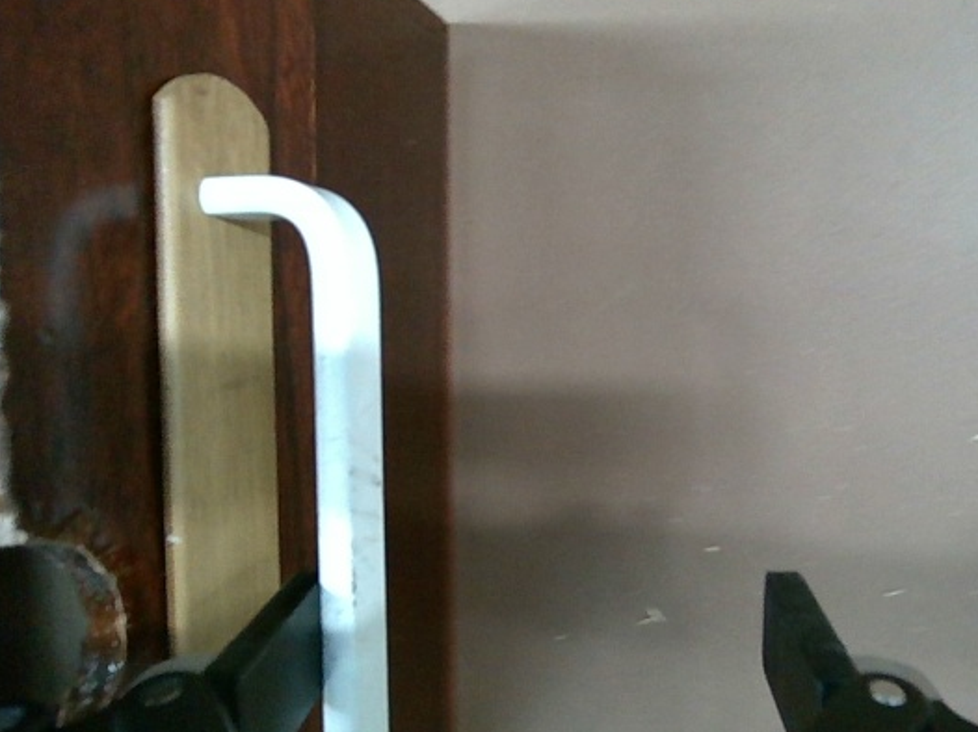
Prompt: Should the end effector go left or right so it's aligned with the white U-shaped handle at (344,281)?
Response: Left

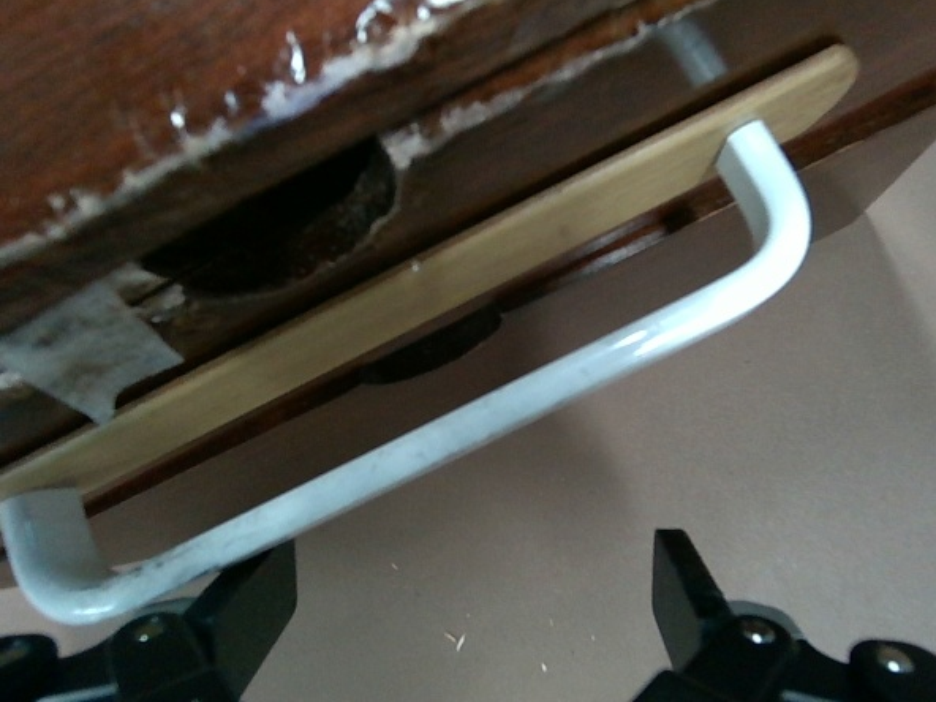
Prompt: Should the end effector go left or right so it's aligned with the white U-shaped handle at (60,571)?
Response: Left

